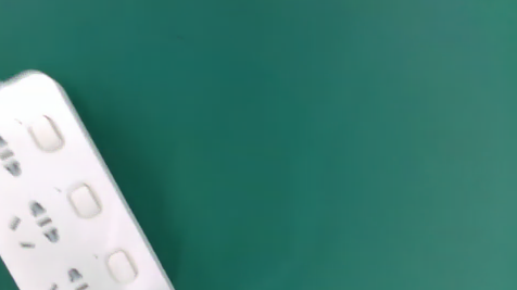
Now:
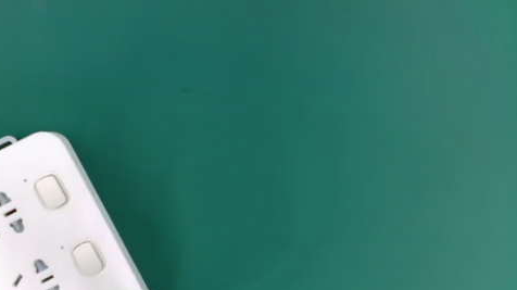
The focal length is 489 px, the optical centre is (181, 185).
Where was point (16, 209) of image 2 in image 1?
[13, 152]
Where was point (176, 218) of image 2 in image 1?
[173, 165]
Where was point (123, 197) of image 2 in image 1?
[119, 144]
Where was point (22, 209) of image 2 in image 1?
[17, 151]
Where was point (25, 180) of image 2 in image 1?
[20, 123]
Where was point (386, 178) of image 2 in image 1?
[385, 121]
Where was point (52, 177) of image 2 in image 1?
[46, 119]
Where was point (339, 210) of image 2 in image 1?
[338, 154]
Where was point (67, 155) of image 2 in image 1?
[61, 97]
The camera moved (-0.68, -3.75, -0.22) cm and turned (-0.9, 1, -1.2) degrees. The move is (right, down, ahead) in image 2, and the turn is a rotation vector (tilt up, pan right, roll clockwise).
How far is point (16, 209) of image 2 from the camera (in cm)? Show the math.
Match in image 1: (13, 152)
Lens distortion: small
With the camera's turn undone = (13, 152) rotated by (0.9, -1, 1.2) degrees = (4, 140)
Disparity in y = 140 − 209 = -69 px
Pixels from centre = 140 − 185 = -45 px
Depth = (focal length × move down − pixels from centre × move ahead) / disparity = (489 × (-3.75) − (-45) × (-0.22)) / (-69) = (-1833.75 − 9.9) / (-69) = -1843.65 / (-69) = 26.7 cm
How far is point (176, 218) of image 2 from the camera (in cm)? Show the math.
Match in image 1: (173, 165)
Lens distortion: small
With the camera's turn undone = (173, 165) rotated by (0.9, -1, 1.2) degrees = (165, 157)
Disparity in y = 157 − 218 = -61 px
Pixels from centre = 157 − 185 = -28 px
Depth = (focal length × move down − pixels from centre × move ahead) / disparity = (489 × (-3.75) − (-28) × (-0.22)) / (-61) = (-1833.75 − 6.16) / (-61) = -1839.91 / (-61) = 30.2 cm
